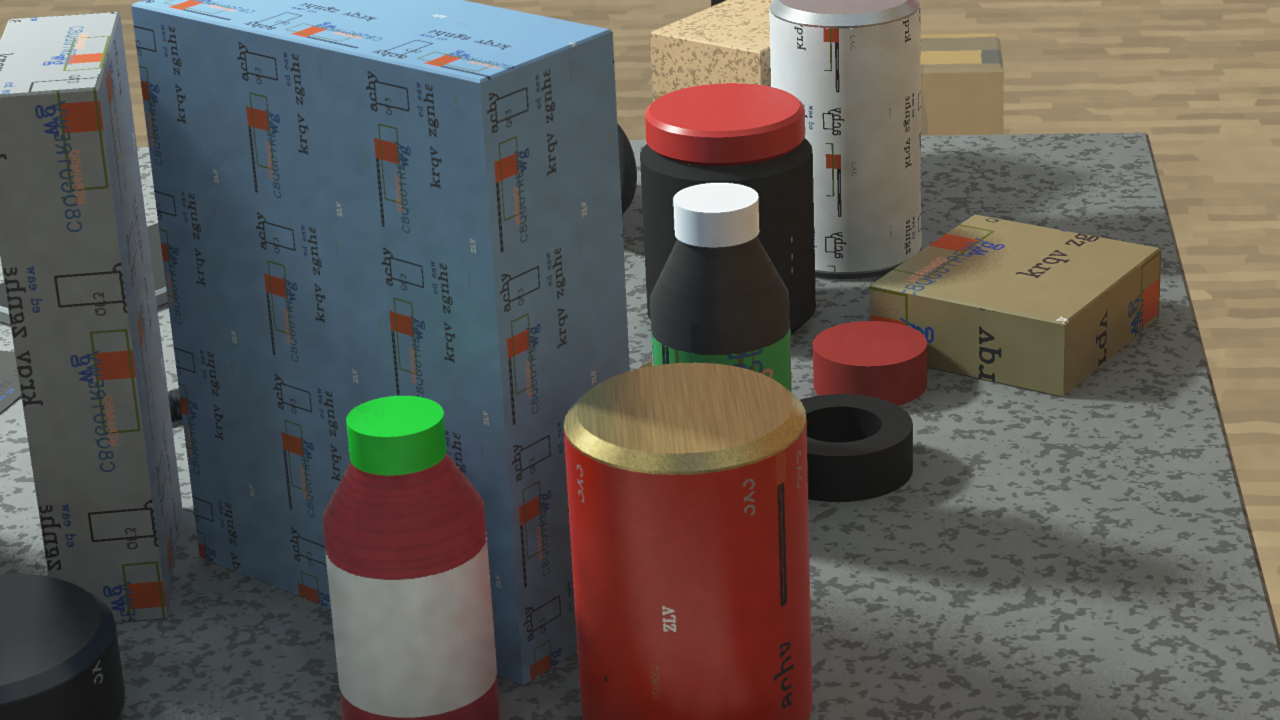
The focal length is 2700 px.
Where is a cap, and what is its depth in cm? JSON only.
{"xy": [871, 361], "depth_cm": 107.3}
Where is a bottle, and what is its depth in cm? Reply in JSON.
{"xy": [409, 572], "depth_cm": 82.6}
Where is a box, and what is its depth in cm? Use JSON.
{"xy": [386, 266], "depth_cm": 86.2}
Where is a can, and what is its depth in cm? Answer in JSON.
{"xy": [856, 125], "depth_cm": 117.0}
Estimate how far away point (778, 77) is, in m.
1.18
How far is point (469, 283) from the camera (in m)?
0.84
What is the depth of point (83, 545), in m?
0.93
